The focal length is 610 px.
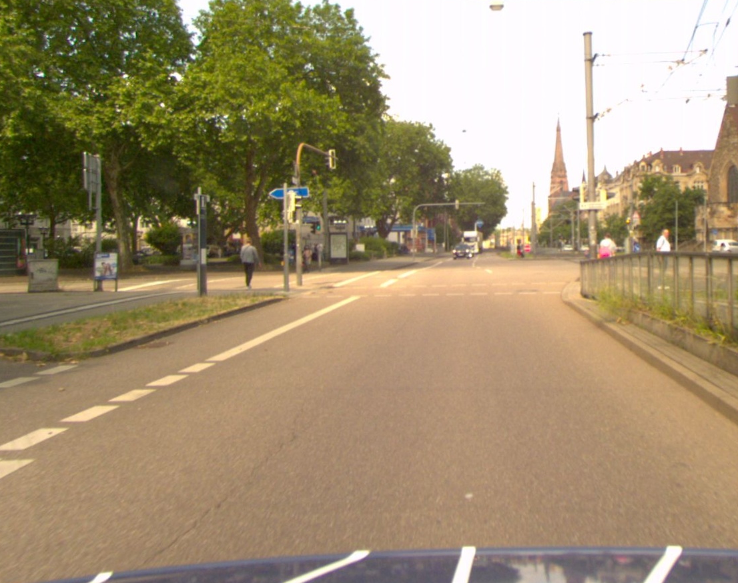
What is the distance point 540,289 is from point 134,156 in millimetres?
32887

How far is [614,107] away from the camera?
17.7m

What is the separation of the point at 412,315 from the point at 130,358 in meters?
5.89

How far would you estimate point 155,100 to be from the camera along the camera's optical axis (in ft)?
111

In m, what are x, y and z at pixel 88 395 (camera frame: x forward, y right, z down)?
(7.71, -3.09, 1.15)

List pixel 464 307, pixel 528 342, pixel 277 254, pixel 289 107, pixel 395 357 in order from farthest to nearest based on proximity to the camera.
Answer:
pixel 277 254 → pixel 289 107 → pixel 464 307 → pixel 528 342 → pixel 395 357

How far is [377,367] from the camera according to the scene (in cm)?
836

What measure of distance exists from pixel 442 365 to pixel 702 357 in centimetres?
326

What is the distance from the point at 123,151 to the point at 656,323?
39.1m

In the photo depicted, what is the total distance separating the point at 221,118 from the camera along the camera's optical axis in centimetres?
3452

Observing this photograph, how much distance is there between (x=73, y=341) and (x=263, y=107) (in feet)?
73.5

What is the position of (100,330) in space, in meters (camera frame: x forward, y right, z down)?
(12.39, -4.81, 0.67)

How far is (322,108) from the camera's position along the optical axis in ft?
108

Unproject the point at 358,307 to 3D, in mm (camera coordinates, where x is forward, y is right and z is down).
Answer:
(15721, -106, 390)

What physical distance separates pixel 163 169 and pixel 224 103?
413 inches

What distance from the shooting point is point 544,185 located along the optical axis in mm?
57281

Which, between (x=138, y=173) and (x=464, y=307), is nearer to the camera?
(x=464, y=307)

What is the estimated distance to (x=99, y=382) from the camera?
8.43 meters

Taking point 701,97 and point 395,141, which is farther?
point 395,141

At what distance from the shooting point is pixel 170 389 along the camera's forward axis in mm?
7813

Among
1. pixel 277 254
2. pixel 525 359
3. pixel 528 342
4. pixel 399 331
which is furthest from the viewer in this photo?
pixel 277 254

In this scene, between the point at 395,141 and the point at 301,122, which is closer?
the point at 301,122

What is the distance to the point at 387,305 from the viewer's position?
16.1 meters
